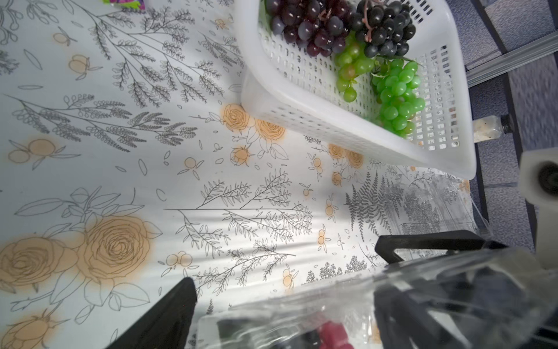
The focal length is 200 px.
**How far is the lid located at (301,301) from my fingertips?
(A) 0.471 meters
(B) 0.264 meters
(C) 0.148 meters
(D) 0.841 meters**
(C)

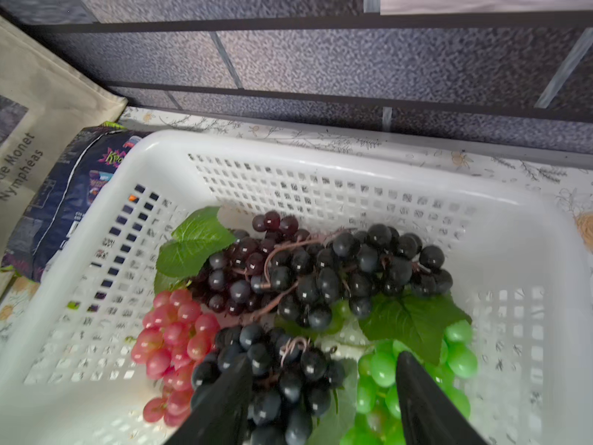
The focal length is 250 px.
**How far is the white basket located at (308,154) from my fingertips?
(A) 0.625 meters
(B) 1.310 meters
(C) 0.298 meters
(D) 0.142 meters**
(D)

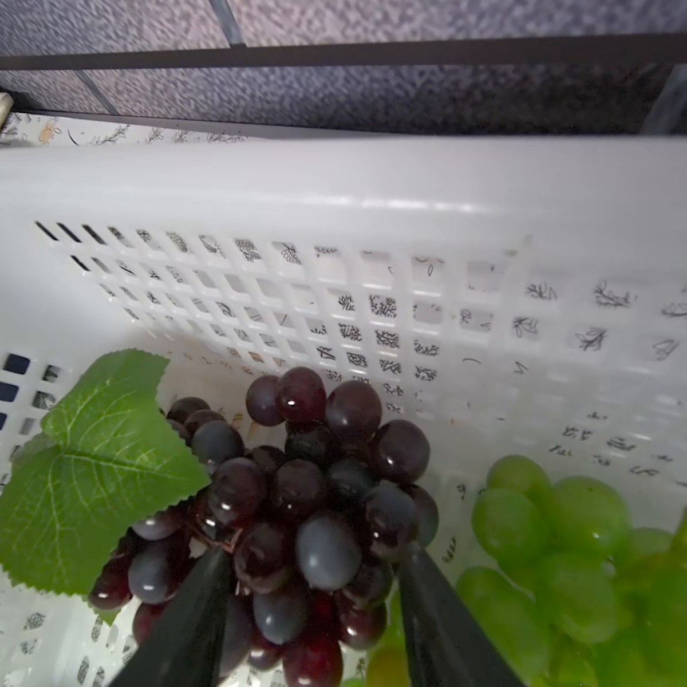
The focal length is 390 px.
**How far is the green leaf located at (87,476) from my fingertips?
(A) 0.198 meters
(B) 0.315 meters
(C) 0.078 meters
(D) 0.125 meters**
(C)

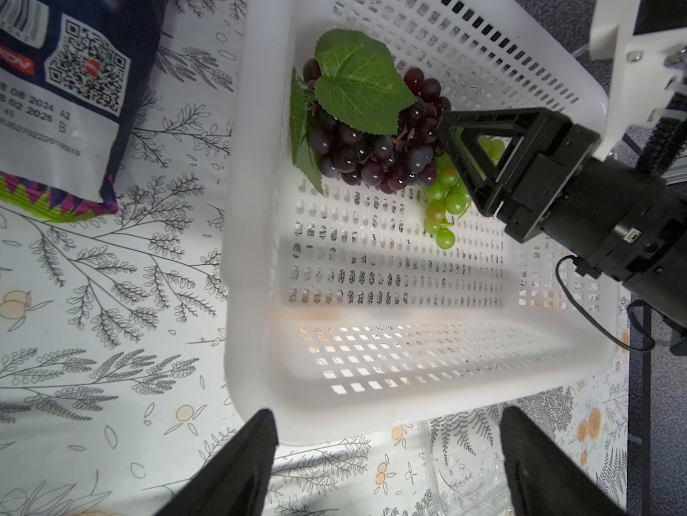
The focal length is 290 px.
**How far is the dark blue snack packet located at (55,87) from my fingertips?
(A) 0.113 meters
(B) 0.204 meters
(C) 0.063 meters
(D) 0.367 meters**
(B)

